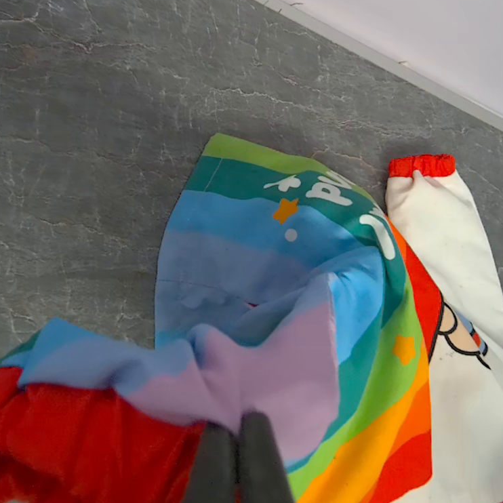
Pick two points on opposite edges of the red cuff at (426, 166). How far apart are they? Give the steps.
Real size ≈ 7.2 cm
Edge pixels: (390, 166), (455, 166)
Size in the image = 455 - 390 = 65 px
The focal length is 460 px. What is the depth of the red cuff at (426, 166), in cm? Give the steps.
Depth = focal length * real size / size in the image = 460 * 7.2 / 65 = 51.0 cm
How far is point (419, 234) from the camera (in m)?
0.457
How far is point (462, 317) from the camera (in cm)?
40.3
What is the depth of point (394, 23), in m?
0.520
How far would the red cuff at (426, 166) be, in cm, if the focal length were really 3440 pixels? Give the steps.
Depth = focal length * real size / size in the image = 3440 * 7.2 / 65 = 381.0 cm
